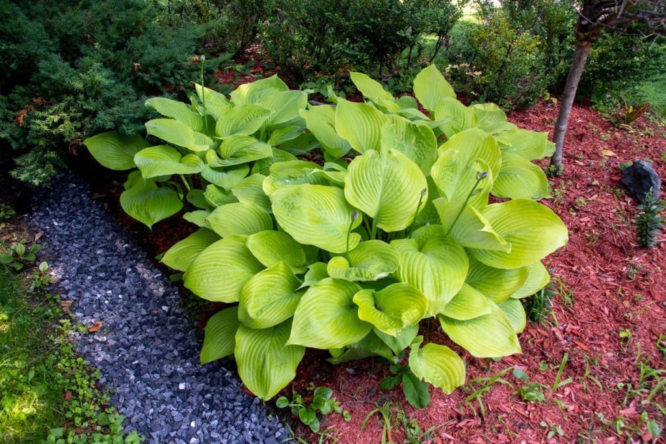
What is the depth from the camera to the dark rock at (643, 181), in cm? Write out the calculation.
Edge pixels: (634, 160), (658, 197)
True size parallel to the image plane ≈ 32.9 cm
Apparent size = sqrt((658 - 634)^2 + (197 - 160)^2) = 44 px
Focal length ≈ 440 px
Depth = focal length * true size / apparent size = 440 * 32.9 / 44 = 329.0 cm
